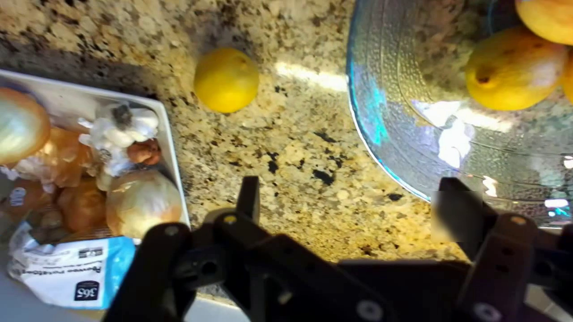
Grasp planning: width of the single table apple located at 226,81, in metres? 0.057
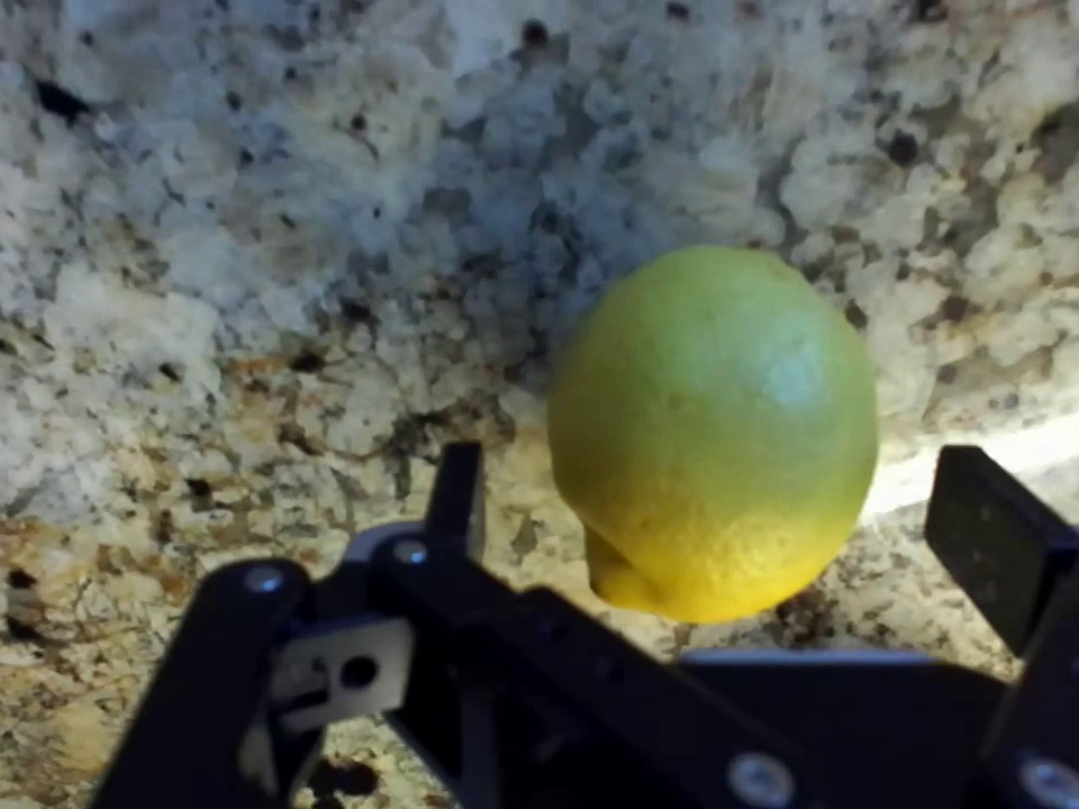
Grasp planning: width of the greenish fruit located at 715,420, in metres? 0.058
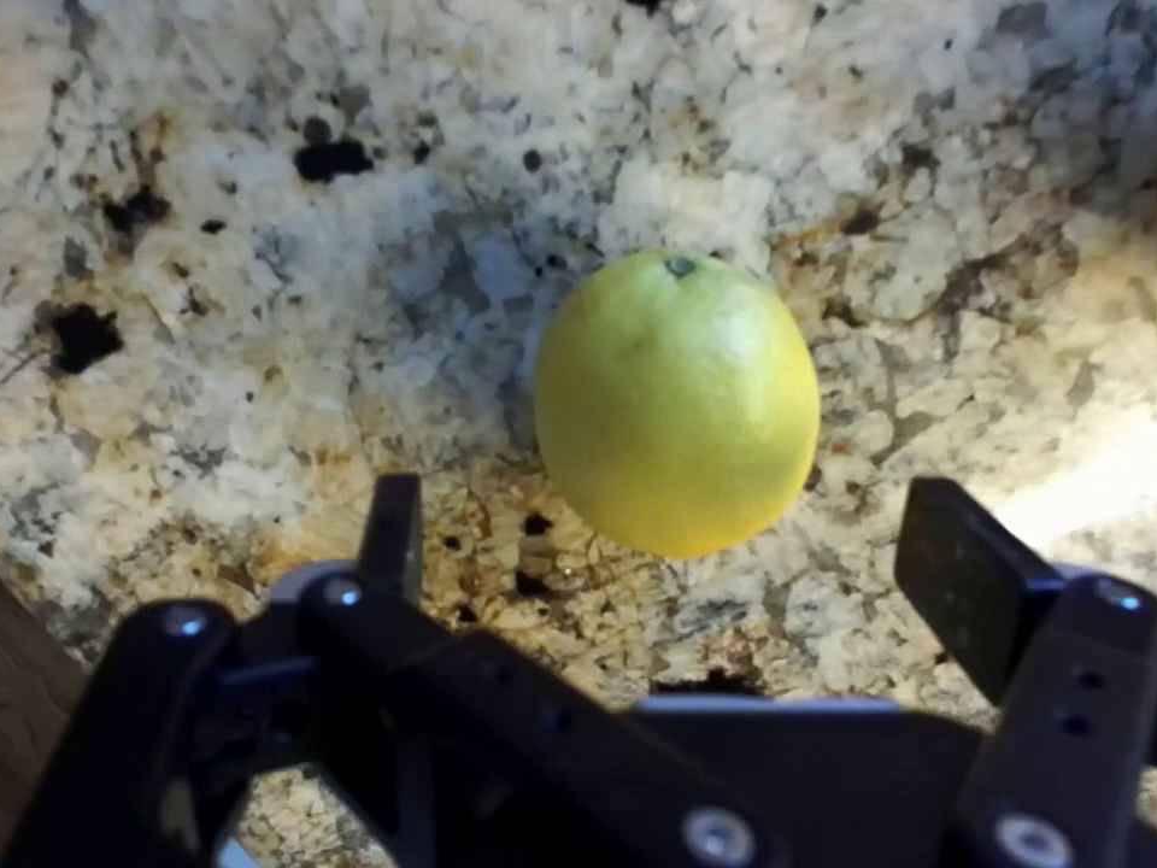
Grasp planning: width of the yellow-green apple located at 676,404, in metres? 0.055
